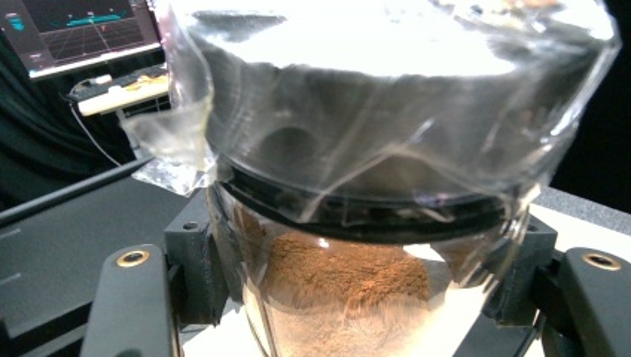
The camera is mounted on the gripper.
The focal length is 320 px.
Q: what's the gap in depth from point (548, 284) to point (33, 140)
[a] 231 centimeters [b] 95 centimeters [c] 61 centimeters [d] 148 centimeters
A: d
Q: How far from the camera would you say the monitor at (81, 30) is?
[a] 78 centimeters [b] 45 centimeters [c] 26 centimeters [d] 135 centimeters
A: d
Q: Tell me the distance from the viewpoint to point (31, 119).
[a] 283 centimeters [b] 152 centimeters
A: b
Q: What distance is point (124, 64) from the camera at?
[a] 151 centimeters [b] 74 centimeters
A: a
Q: Can you tell how far point (109, 139) is from the camera?
[a] 174 centimeters [b] 301 centimeters
A: a
Q: How far back from the lens is point (58, 182)?
[a] 169 centimeters [b] 261 centimeters
A: a
Q: Would you say point (39, 158) sits under 320 centimeters away from the camera?
[a] Yes [b] No
A: a
Q: For the log: distance between the monitor at (81, 30) and point (548, 284)?
[a] 690 centimeters [b] 90 centimeters [c] 350 centimeters [d] 177 centimeters
A: d
